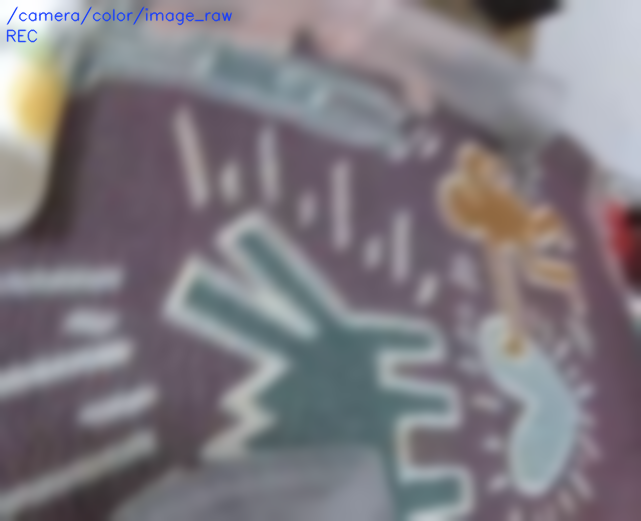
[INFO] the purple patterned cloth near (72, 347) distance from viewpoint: 17cm
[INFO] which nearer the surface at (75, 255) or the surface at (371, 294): the surface at (75, 255)
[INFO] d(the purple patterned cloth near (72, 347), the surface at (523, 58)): 62cm
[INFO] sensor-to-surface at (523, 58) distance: 59cm
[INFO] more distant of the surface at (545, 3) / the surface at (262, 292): the surface at (545, 3)
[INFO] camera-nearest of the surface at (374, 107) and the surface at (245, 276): the surface at (245, 276)
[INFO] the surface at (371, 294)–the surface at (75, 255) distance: 15cm
